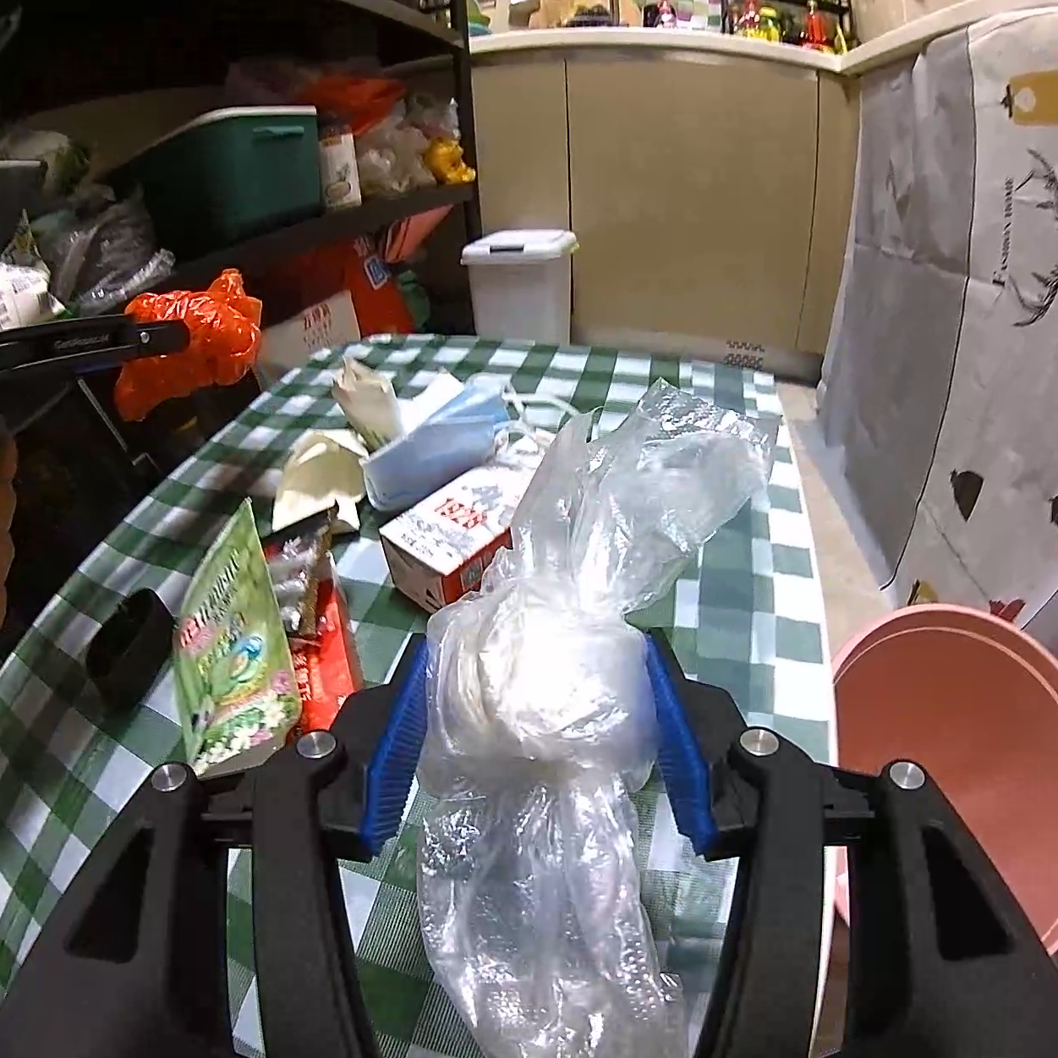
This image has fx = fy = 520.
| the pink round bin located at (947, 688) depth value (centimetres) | 28 |
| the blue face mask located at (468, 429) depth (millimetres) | 270 |
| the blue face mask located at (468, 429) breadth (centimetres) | 3 |
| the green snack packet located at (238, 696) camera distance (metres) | 0.16 |
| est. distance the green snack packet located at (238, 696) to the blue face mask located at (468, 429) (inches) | 7 |
